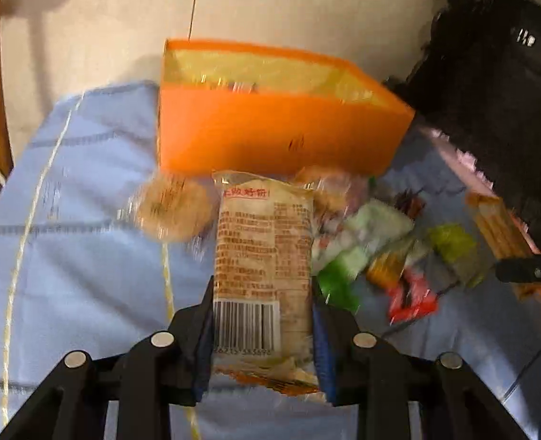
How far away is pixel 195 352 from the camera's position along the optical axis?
0.074 meters

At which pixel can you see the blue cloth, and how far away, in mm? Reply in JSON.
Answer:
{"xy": [77, 261], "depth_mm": 221}

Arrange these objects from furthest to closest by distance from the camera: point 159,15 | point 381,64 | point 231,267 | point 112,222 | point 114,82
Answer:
1. point 381,64
2. point 114,82
3. point 159,15
4. point 112,222
5. point 231,267

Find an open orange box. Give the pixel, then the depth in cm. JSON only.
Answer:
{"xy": [277, 128], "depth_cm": 31.3}

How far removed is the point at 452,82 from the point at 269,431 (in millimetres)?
673

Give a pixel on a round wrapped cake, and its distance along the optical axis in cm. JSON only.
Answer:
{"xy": [172, 206], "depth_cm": 25.7}

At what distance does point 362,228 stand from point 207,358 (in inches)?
8.56

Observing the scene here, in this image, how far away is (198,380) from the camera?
6.9 centimetres

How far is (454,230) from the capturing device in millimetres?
344

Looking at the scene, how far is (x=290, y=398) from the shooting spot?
190 millimetres

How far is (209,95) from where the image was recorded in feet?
0.848

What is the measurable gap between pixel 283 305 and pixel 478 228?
438 millimetres

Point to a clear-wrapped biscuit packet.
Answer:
(265, 261)

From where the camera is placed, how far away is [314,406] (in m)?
0.189

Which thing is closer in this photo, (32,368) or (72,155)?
(32,368)

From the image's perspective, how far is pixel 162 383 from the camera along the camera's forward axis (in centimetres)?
6.3

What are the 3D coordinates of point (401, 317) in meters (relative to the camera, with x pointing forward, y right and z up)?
(0.256, 0.128, -0.096)

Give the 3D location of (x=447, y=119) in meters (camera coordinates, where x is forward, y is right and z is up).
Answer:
(0.523, 0.386, 0.214)

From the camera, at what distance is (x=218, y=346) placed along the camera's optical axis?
0.093 m

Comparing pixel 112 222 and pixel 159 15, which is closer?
pixel 112 222

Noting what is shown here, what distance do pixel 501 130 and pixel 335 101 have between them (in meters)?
0.397
